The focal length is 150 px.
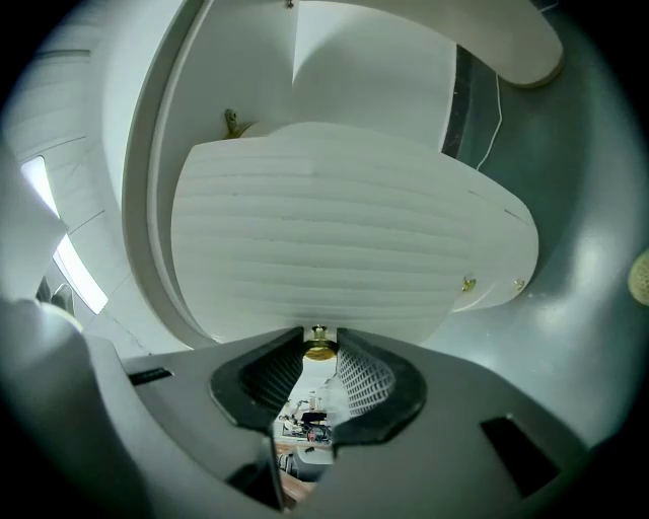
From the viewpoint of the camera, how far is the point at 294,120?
1.519 feet

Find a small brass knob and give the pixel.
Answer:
(320,348)

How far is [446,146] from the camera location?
46.4 cm
